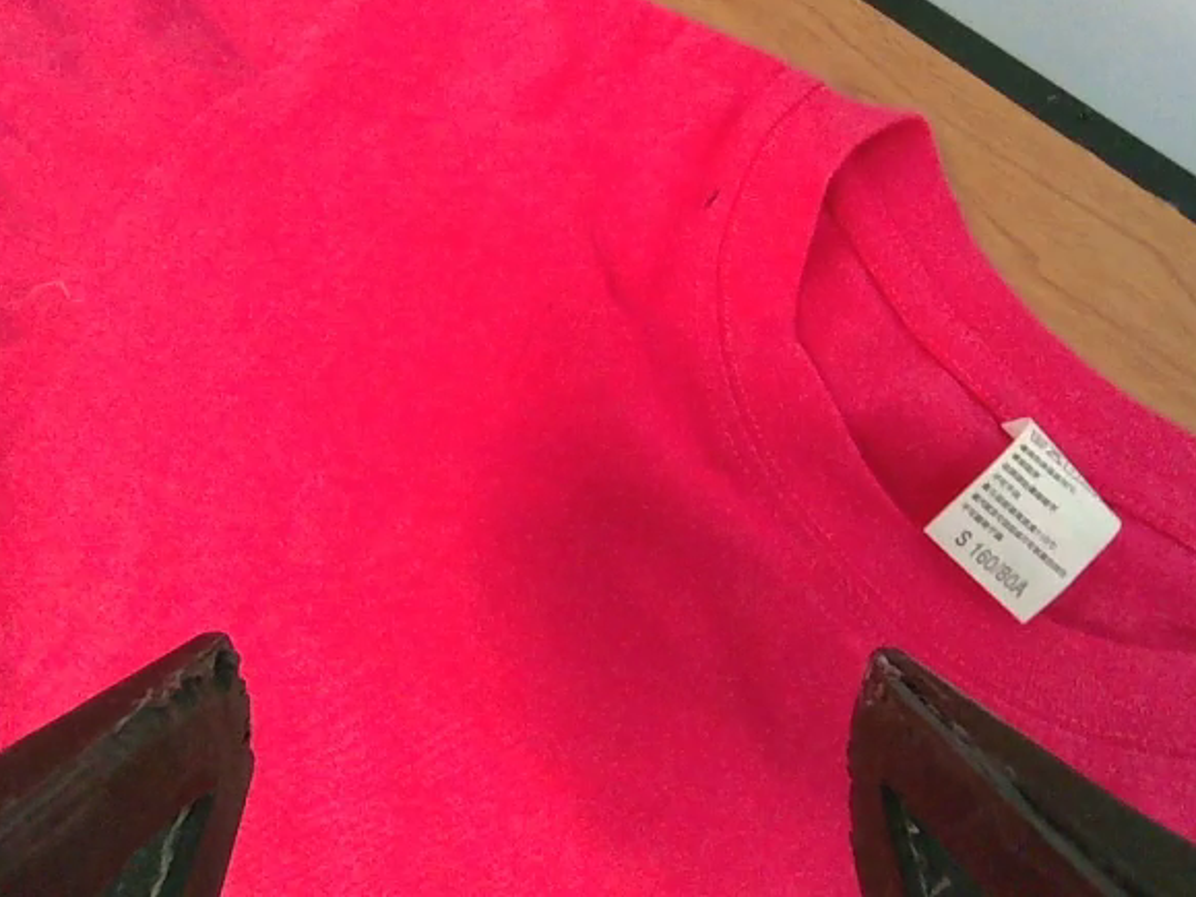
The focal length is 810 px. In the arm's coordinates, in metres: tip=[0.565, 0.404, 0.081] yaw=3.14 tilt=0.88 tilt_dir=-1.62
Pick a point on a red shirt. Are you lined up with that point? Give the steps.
Red shirt: at (389, 306)
Where the gripper would land if lowered straight down: (540, 694)
Error right in the image ≈ -0.031 m
Error up in the image ≈ 0.077 m
Image right, in the arm's axes = (cos(yaw), sin(yaw)) = (cos(3.14), sin(3.14)) = (-1.000, 0.002)
Image up, in the arm's axes = (-sin(yaw), cos(yaw)) = (-0.002, -1.000)
Move = error right · image right + error up · image up = -0.031 · (-1.000, 0.002) + 0.077 · (-0.002, -1.000) = (0.031, -0.077) m
Goal = tip + move = (0.565, 0.404) + (0.031, -0.077) = (0.596, 0.327) m
Distance to move = √(0.031² + (-0.077)²) = 0.083 m
Lined up (within 0.02 m)? 0.083 ≥ 0.02, so no
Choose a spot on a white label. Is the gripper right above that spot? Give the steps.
White label: at (1027, 526)
Where the gripper would land if lowered straight down: (540, 694)
Error right in the image ≈ 0.095 m
Error up in the image ≈ 0.029 m
Image right, in the arm's axes = (cos(yaw), sin(yaw)) = (cos(3.14), sin(3.14)) = (-1.000, 0.002)
Image up, in the arm's axes = (-sin(yaw), cos(yaw)) = (-0.002, -1.000)
Move = error right · image right + error up · image up = 0.095 · (-1.000, 0.002) + 0.029 · (-0.002, -1.000) = (-0.095, -0.029) m
Goal = tip + move = (0.565, 0.404) + (-0.095, -0.029) = (0.470, 0.375) m
Distance to move = √((-0.095)² + (-0.029)²) = 0.099 m
Lined up (within 0.02 m)? 0.099 ≥ 0.02, so no
